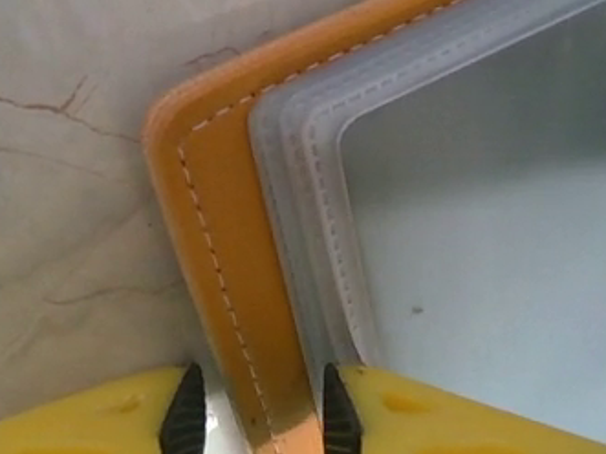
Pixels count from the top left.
With depth held fixed, what translation aligns the gripper with the orange cover at <198, 151>? Use centimetres.
Left by 0.7 cm and up by 3.7 cm.

